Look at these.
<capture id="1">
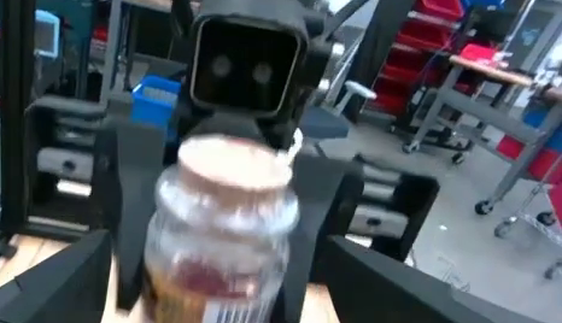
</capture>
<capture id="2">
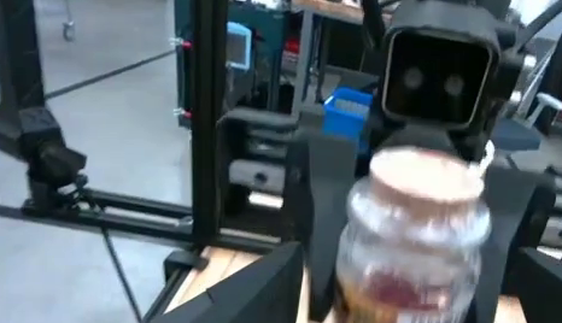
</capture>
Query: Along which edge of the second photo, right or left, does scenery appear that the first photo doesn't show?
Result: left
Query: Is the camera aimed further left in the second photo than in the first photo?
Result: yes
